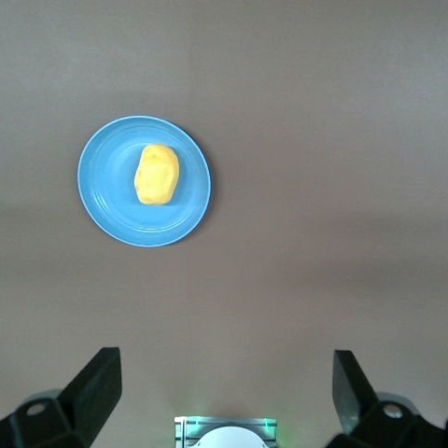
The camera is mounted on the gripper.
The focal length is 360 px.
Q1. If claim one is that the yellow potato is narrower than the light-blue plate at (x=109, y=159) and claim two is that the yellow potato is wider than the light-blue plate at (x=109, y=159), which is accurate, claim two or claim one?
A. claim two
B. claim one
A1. B.

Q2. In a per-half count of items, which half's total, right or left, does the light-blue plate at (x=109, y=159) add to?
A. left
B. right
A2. A.

